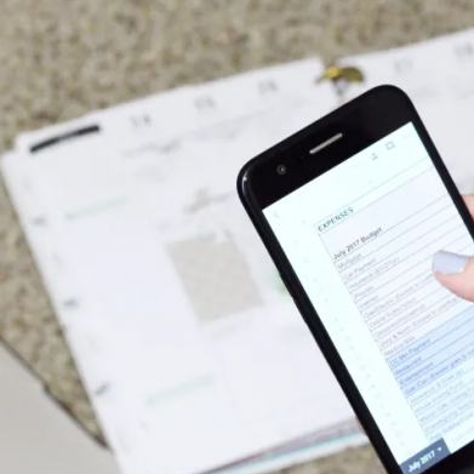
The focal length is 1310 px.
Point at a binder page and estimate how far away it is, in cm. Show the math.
Position in the image: (182, 274)
Opposite edges: (153, 100), (211, 467)
Span in the image = √((211 − 153)² + (467 − 100)²) = 372 px
Physical span ≈ 17.7 cm
Distance from the camera = focal length × physical span ÷ span in the image = 1310 × 17.7 ÷ 372 = 62.3 cm
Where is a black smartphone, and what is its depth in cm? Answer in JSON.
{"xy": [394, 301], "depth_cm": 51.2}
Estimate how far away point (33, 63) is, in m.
0.654
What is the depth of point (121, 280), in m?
0.619
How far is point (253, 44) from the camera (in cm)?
66.8
